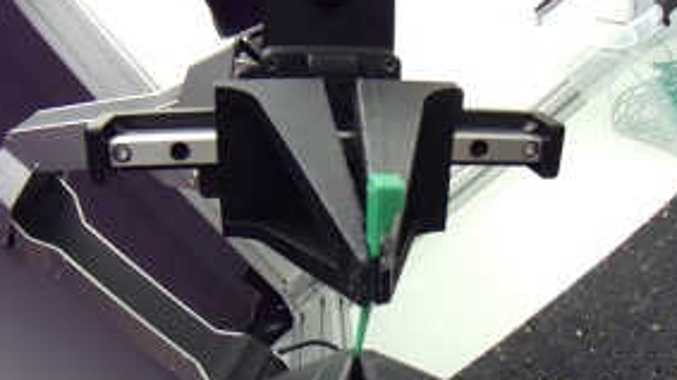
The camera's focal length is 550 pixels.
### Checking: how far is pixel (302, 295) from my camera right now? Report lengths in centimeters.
about 81.6 cm

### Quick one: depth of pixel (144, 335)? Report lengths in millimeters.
about 423 mm

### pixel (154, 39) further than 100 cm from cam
no

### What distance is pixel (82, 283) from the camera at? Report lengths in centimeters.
about 41.8 cm

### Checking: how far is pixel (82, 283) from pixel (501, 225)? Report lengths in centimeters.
about 49.3 cm

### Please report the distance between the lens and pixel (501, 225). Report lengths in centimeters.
about 66.9 cm

